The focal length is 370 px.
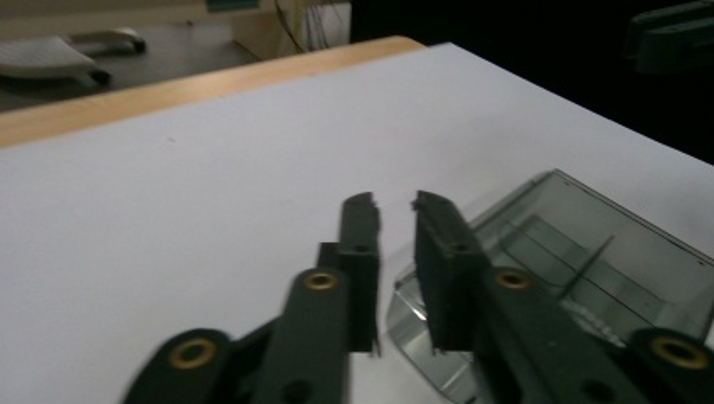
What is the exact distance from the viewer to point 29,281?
212 mm

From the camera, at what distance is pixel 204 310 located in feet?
0.700

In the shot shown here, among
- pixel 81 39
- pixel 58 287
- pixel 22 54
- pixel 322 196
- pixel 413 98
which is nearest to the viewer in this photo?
pixel 58 287

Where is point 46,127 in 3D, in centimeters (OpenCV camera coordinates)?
(-29.4, -7.1, 34.3)

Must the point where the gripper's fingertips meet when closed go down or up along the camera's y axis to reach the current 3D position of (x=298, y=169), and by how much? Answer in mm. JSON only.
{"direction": "up", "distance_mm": 36}

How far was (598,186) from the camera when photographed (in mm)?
359

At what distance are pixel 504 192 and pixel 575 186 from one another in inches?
2.56

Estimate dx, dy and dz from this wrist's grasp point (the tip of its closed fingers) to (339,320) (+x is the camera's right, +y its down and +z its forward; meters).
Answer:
(-0.012, 0.011, -0.056)

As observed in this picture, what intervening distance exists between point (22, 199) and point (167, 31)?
6.686 ft

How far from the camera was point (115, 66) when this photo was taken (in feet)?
5.151

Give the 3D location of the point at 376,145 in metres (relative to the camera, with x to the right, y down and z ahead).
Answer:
(0.019, -0.056, 0.360)

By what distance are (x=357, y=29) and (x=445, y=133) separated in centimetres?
119.5

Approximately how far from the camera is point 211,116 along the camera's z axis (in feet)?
1.174

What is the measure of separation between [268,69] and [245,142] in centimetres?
19.5

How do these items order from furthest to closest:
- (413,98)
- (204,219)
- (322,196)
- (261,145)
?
1. (413,98)
2. (261,145)
3. (322,196)
4. (204,219)

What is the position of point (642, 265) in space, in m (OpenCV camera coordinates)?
(0.205, 0.045, 0.261)

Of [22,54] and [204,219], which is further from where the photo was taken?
[22,54]

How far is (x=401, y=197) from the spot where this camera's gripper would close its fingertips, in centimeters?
19.8

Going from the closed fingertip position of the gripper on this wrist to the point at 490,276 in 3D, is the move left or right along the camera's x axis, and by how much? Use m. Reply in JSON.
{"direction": "right", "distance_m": 0.017}

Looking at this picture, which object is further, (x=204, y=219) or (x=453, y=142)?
(x=453, y=142)

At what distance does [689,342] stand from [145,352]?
0.221m

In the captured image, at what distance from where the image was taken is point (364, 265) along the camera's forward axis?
0.075m

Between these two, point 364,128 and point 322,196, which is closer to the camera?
point 322,196

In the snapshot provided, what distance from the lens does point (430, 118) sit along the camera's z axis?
0.413 metres

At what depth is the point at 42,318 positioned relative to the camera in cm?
19.8

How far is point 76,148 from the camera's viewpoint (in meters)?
0.299

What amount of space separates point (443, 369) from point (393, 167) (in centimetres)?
18.4
